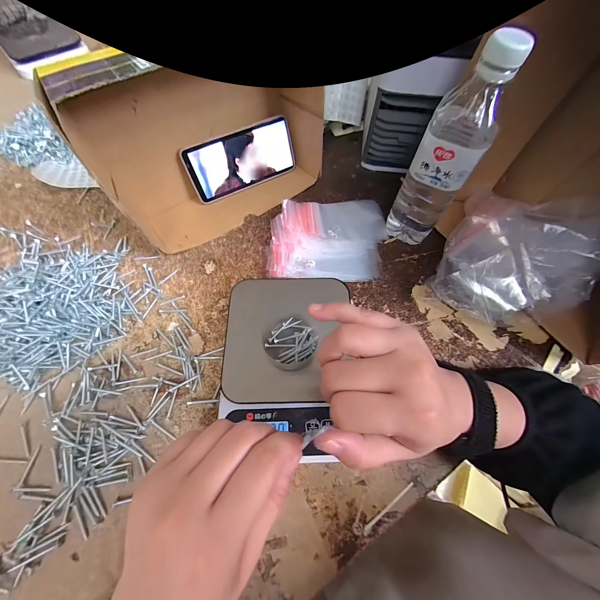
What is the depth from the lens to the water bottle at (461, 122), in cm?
29.0
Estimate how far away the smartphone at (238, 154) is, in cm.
39.1
